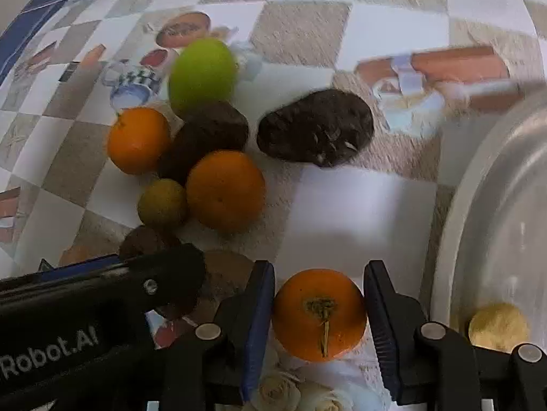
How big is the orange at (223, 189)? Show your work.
Actual span ≈ 3.6 cm
Endpoints: (198, 162), (253, 220)
Span in pixels = √((253 - 198)² + (220 - 162)²) = 80 px
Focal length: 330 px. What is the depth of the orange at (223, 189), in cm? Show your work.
Distance = focal length · actual span / span in pixels = 330 · 3.6 / 80 = 14.8 cm
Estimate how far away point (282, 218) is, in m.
0.16
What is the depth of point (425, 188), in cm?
15.3
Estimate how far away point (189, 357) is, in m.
0.07
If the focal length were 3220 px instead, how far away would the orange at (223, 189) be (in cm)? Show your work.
Distance = focal length · actual span / span in pixels = 3220 · 3.6 / 80 = 144.9 cm
